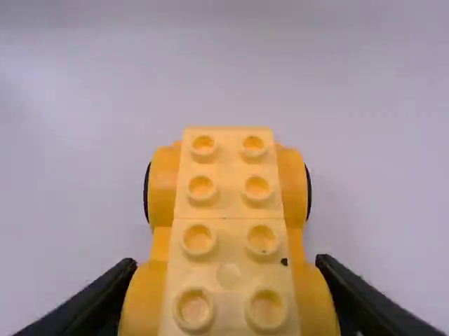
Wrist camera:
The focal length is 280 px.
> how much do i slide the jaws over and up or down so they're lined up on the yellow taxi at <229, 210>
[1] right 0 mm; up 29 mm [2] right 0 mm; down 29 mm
1
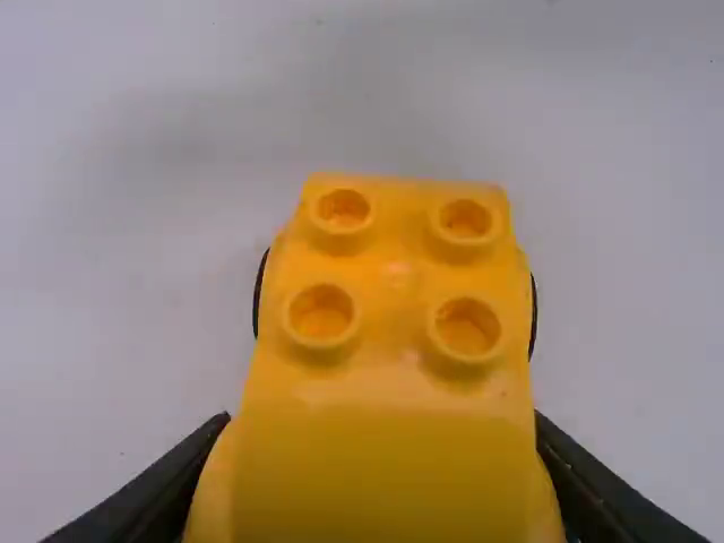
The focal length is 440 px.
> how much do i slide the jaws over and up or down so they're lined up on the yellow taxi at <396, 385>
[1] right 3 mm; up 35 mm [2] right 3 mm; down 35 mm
1
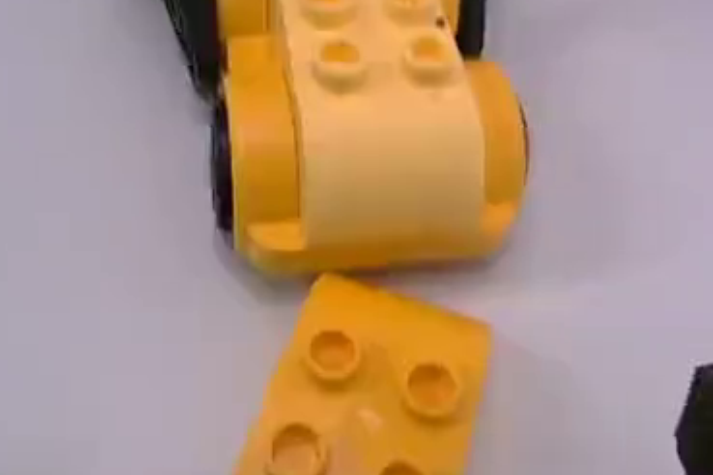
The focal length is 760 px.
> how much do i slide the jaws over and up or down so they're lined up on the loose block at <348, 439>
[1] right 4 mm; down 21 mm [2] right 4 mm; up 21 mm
1
